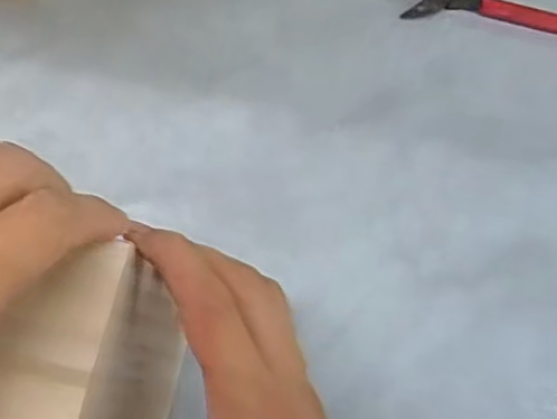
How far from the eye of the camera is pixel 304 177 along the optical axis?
0.404 metres

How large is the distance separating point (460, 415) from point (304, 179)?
148mm

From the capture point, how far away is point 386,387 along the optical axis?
394mm

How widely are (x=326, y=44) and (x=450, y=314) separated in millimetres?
169

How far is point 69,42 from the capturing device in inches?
15.66

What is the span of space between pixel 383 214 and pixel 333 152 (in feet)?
0.145

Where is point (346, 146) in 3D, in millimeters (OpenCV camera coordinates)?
(38, -37, 413)

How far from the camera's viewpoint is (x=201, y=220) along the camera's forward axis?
0.392 meters

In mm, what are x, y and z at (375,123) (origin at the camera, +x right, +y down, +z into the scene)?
(55, -51, 418)

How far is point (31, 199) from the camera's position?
209 mm

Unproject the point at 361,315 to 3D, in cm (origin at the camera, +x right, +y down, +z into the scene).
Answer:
(4.3, 5.6, 39.5)

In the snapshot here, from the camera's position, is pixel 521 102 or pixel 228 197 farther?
pixel 521 102

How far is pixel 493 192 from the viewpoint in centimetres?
42.3

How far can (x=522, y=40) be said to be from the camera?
442mm

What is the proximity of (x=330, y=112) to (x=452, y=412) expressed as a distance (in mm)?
175

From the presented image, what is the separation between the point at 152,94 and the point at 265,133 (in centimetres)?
7.0

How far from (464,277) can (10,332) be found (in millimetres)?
262

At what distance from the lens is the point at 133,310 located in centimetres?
28.3

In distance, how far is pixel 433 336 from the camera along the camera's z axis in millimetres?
402
